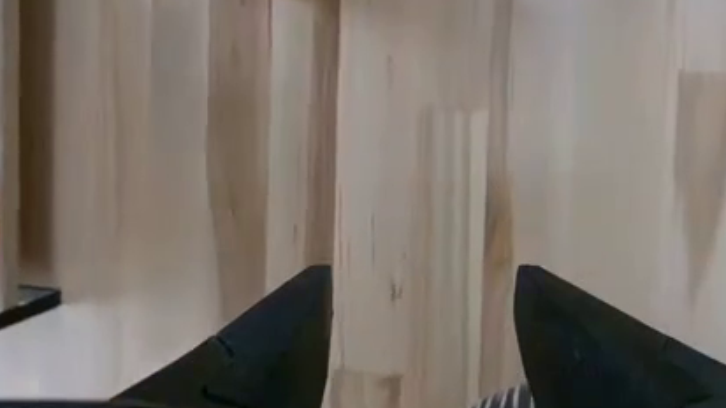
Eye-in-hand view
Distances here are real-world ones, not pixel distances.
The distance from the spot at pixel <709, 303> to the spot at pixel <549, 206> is 9 cm.
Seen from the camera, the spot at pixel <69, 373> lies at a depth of 40 cm.
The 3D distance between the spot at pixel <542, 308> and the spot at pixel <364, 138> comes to 25 cm.
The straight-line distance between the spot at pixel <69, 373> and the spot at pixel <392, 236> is 26 cm.
